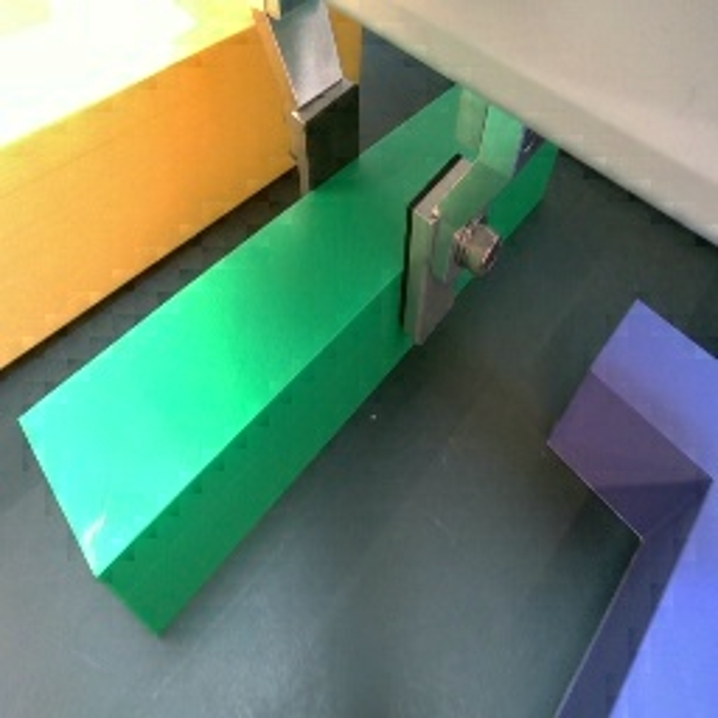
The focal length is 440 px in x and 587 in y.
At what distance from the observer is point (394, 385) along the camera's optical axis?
14.9cm

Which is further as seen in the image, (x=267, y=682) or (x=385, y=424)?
(x=385, y=424)

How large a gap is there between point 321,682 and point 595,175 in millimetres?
208

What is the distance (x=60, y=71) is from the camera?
0.441ft

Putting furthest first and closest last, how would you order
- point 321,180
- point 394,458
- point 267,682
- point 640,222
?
point 640,222 → point 321,180 → point 394,458 → point 267,682

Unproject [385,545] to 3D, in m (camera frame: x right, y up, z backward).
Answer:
(0.010, -0.040, -0.123)

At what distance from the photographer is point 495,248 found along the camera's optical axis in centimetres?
11.7

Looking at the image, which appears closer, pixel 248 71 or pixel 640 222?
pixel 248 71

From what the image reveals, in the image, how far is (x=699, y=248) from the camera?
0.189m

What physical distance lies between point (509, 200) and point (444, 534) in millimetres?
107

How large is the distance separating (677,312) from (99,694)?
0.700 ft

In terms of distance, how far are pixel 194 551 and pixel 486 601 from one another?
0.078 meters

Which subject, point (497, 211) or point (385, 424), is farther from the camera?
point (497, 211)

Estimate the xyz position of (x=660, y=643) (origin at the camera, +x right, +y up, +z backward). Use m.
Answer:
(0.061, -0.042, -0.086)

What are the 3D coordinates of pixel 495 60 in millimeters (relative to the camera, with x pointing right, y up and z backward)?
(22, 34, -66)

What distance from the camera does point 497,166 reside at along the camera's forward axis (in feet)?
0.385

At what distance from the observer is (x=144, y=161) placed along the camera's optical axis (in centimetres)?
14.6

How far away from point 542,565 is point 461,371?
5.3 cm

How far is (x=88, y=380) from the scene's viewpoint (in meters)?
0.113

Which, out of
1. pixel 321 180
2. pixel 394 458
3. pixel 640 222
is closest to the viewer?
pixel 394 458

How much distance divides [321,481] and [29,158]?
0.352 ft

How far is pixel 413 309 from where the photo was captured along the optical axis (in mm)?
139

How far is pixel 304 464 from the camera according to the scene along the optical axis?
13.3 cm
